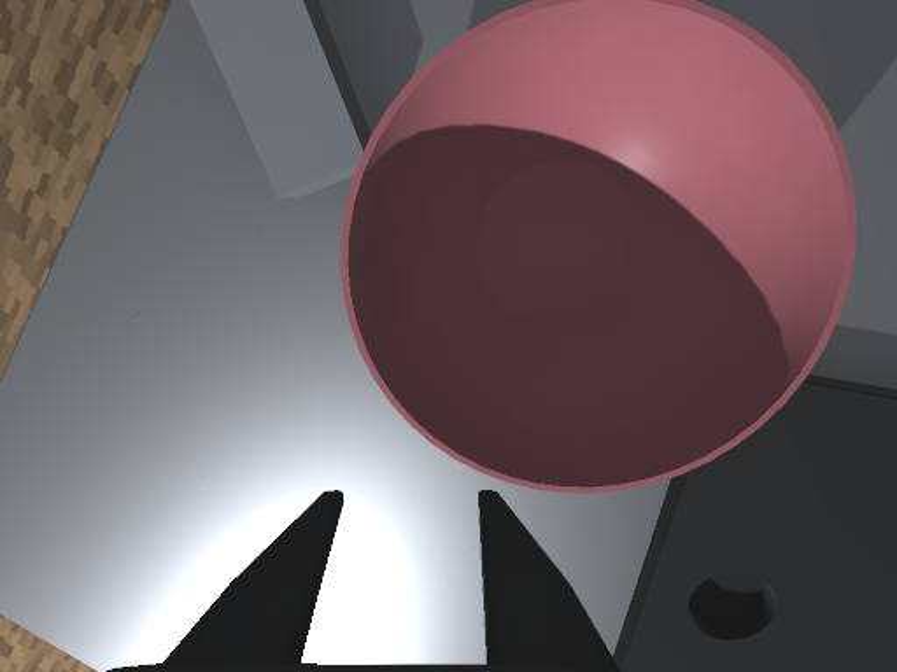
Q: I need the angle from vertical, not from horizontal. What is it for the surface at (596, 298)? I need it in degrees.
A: 90°
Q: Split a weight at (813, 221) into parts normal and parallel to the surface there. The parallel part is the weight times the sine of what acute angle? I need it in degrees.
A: 82°
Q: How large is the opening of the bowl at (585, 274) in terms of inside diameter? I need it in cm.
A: 16.0 centimeters
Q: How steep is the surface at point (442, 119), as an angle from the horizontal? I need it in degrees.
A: 66°
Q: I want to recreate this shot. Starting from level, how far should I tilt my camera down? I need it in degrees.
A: 73°
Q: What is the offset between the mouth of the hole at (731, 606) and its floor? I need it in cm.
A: 1.4 centimeters
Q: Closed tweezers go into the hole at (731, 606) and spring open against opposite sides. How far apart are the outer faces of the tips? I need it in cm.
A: 4.5 centimeters
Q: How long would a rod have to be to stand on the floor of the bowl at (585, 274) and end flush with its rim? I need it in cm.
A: 7.6 centimeters
